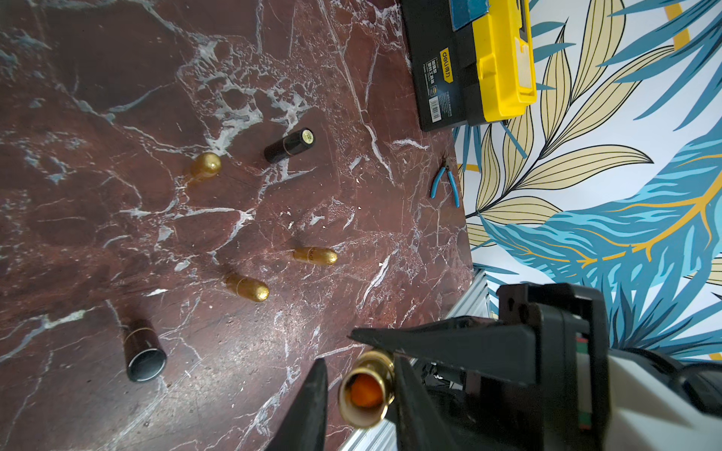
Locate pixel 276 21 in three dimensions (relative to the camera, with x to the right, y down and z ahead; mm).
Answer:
(-103, -237, 313)

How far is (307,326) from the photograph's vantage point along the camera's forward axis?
33.3cm

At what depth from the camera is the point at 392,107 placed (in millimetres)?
471

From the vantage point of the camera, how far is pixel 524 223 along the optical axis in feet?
2.099

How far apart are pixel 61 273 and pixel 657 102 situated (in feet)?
2.675

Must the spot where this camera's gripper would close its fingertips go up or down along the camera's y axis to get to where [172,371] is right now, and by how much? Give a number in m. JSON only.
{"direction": "down", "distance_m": 0.076}

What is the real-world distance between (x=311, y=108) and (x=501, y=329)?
0.331 metres

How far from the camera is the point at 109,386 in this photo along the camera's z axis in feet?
0.668

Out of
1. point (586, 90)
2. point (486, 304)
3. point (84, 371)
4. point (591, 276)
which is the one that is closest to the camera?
point (84, 371)

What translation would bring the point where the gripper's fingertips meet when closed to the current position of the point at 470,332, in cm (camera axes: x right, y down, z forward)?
(4.7, -0.7, 1.4)

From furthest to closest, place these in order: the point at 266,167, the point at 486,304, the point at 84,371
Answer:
the point at 486,304 → the point at 266,167 → the point at 84,371

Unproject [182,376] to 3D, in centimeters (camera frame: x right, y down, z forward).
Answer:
(-16.8, 13.3, 23.7)

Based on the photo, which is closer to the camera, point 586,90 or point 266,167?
point 266,167

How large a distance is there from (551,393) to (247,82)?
34.8cm

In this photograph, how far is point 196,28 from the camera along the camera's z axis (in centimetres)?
25.2

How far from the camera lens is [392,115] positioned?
1.535 ft

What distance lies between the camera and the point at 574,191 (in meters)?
0.552

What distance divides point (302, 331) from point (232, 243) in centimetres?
13.8

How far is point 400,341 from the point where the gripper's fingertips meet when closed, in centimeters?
2.7

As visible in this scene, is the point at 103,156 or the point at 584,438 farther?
the point at 103,156

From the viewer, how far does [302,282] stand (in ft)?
1.080

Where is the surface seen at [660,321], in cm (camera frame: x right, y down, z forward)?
(61.8, 18.6, 51.9)

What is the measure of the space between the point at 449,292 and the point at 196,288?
52.5 cm

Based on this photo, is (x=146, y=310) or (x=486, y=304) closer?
(x=146, y=310)

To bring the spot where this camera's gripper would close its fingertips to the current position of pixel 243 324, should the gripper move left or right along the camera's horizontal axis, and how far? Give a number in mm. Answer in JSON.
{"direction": "left", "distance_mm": 128}

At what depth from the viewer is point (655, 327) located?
1.727 feet

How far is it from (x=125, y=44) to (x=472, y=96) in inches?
17.94
